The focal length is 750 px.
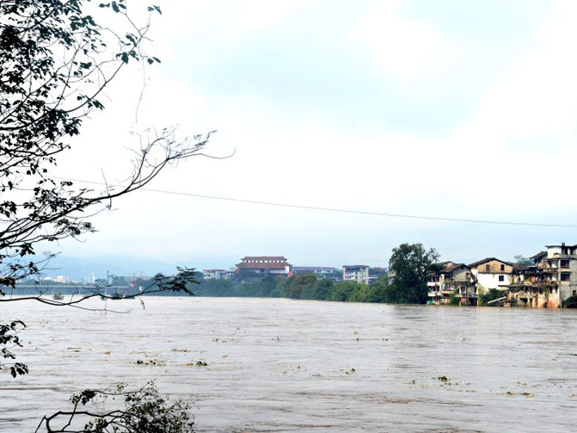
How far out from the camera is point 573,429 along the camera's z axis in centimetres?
1369

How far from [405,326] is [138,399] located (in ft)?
145

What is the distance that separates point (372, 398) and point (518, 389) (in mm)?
4472

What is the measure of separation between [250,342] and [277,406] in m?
20.7

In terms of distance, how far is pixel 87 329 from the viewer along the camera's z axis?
164 ft

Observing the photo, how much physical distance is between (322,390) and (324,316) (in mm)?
57848

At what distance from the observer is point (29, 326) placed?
177ft

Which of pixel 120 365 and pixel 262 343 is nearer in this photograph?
pixel 120 365

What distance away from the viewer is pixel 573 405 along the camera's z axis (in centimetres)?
1663

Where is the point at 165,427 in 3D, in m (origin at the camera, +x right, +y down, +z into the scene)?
(-1.89, 3.25, 11.65)

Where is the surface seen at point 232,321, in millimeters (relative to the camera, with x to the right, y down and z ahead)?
(-4642, 8739, 62929)

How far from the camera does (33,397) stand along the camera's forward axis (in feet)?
58.1

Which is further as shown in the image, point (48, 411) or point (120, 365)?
point (120, 365)

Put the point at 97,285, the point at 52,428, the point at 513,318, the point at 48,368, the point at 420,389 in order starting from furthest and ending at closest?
the point at 513,318 > the point at 48,368 > the point at 420,389 > the point at 52,428 > the point at 97,285

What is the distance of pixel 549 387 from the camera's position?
19.8 m

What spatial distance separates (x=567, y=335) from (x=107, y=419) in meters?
36.0

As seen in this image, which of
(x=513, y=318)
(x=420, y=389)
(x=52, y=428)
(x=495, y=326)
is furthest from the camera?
(x=513, y=318)

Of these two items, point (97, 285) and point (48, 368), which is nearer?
point (97, 285)

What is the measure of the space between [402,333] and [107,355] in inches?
845

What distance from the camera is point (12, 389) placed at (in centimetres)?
1911

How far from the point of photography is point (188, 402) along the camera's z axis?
1674 cm

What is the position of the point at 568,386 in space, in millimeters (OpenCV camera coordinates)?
(7563, 4593, 19965)

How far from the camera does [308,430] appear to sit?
1364 cm
